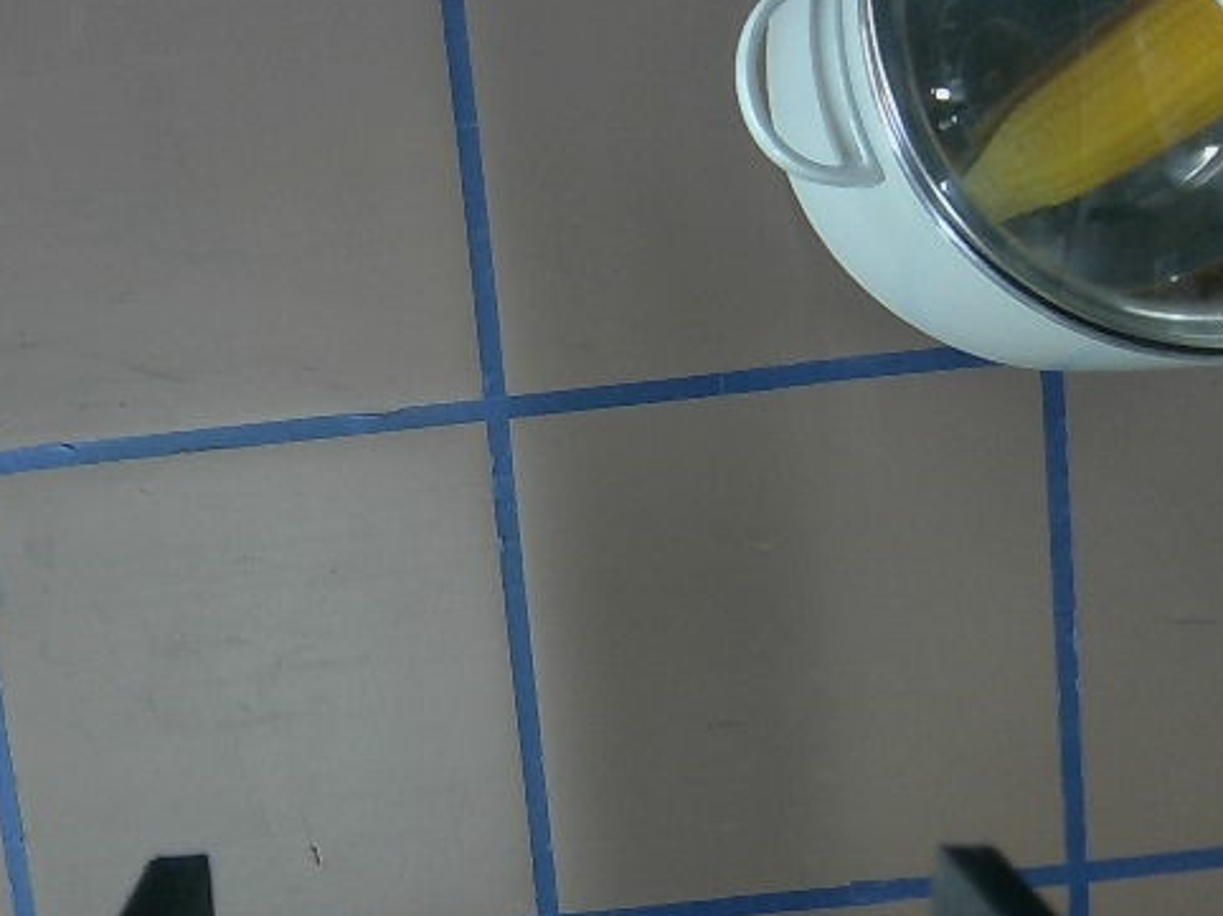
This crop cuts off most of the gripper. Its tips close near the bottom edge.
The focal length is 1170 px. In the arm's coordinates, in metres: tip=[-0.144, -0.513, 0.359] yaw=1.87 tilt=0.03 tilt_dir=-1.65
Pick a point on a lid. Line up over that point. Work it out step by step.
Lid: pixel (1077, 95)
Spot straight below the gripper: (524, 509)
Gap right in the image ~ 0.195 m
Gap up in the image ~ 0.158 m
Image right, in the arm's axes = (cos(yaw), sin(yaw)) = (cos(1.87), sin(1.87)) = (-0.295, 0.956)
Image up, in the arm's axes = (-sin(yaw), cos(yaw)) = (-0.956, -0.295)
Move = gap right * image right + gap up * image up = 0.195 * (-0.295, 0.956) + 0.158 * (-0.956, -0.295) = (-0.209, 0.140) m
New position = tip + move = (-0.144, -0.513) + (-0.209, 0.140) = (-0.353, -0.373) m
Distance to move = sqrt((-0.209)**2 + 0.140**2) = 0.252 m
Lined up to begin with (within 0.02 m)? 0.252 >= 0.02, so no
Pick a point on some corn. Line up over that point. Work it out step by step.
Corn: pixel (1170, 64)
Spot straight below the gripper: (524, 509)
Gap right in the image ~ 0.223 m
Gap up in the image ~ 0.167 m
Image right, in the arm's axes = (cos(yaw), sin(yaw)) = (cos(1.87), sin(1.87)) = (-0.295, 0.956)
Image up, in the arm's axes = (-sin(yaw), cos(yaw)) = (-0.956, -0.295)
Move = gap right * image right + gap up * image up = 0.223 * (-0.295, 0.956) + 0.167 * (-0.956, -0.295) = (-0.225, 0.164) m
New position = tip + move = (-0.144, -0.513) + (-0.225, 0.164) = (-0.369, -0.349) m
Distance to move = sqrt((-0.225)**2 + 0.164**2) = 0.278 m
Lined up to begin with (within 0.02 m)? 0.278 >= 0.02, so no
